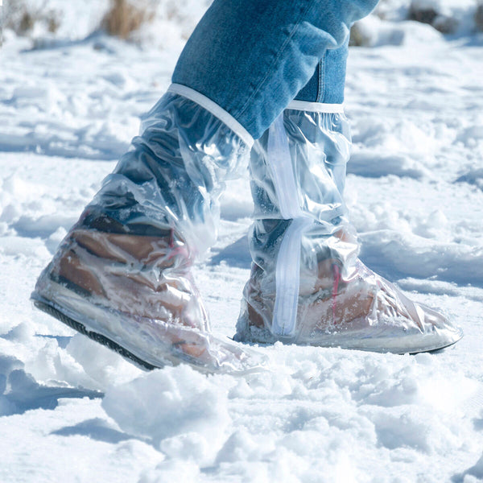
The real width of the plastic boot cover with zipper at pixel x=153, y=241 is roughly 0.29 m.
The overall length of the boot cover sole at pixel x=146, y=336 works out to 0.31 m.
Seen from the camera, of the white zipper tape at pixel x=290, y=236 and the plastic boot cover with zipper at pixel x=153, y=241 the further one is the white zipper tape.
The real-world length of the white zipper tape at pixel x=290, y=236 comes to approximately 0.33 m.
The snow chunk at pixel x=173, y=410 appears at a camera distance of 1.26 m.
